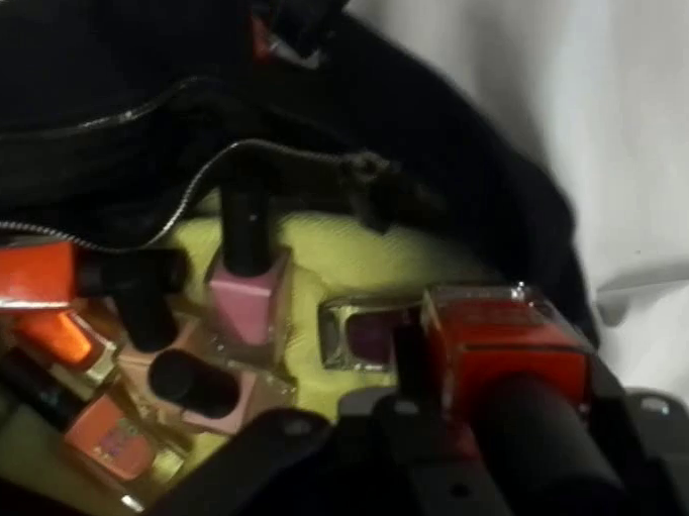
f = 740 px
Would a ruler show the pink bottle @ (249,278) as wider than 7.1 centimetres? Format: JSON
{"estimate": false}
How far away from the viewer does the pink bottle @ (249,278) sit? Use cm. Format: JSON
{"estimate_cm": 25.8}
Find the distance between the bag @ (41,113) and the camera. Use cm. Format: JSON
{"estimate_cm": 22.5}
